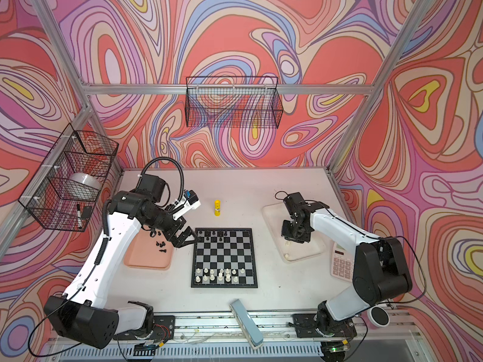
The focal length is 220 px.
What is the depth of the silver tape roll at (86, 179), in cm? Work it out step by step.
True size ≈ 11.5 cm
Endpoints: (70, 174), (101, 184)
Size in pixels = √((101 - 70)² + (184 - 174)²) = 33 px
Depth = focal length · true size / size in pixels = 220 · 11.5 / 33 = 76.7 cm
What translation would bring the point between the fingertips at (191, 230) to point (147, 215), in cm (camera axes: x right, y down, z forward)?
-8.1, -7.1, -19.3
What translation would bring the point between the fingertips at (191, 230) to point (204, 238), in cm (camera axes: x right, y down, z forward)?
3.2, 7.7, 22.9
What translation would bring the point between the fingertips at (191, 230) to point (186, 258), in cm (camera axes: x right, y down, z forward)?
-4.1, 15.2, 20.3
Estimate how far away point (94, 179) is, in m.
0.753
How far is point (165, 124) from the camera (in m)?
1.068
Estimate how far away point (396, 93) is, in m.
0.837
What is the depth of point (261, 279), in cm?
85.7
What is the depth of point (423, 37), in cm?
72.5
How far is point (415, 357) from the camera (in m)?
0.706
